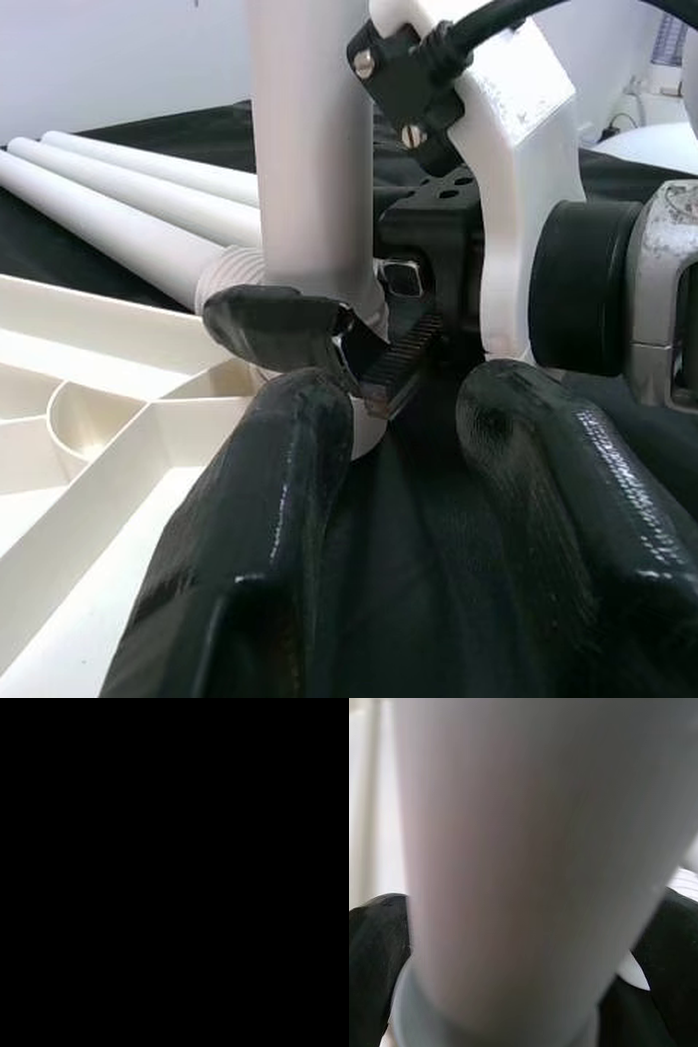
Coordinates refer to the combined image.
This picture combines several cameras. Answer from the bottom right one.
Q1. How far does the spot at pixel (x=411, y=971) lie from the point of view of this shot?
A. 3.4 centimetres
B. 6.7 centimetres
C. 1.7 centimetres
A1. B

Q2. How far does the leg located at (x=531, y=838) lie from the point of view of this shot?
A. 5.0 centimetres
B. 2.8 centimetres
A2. A

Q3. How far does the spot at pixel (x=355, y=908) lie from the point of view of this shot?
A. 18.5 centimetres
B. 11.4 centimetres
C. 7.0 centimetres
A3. C

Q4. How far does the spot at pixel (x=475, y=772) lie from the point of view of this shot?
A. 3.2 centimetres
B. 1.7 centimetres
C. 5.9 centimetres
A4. C

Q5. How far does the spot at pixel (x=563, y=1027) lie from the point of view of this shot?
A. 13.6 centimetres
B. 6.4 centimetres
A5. B

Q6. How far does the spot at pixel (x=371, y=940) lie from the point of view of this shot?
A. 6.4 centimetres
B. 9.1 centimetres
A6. A

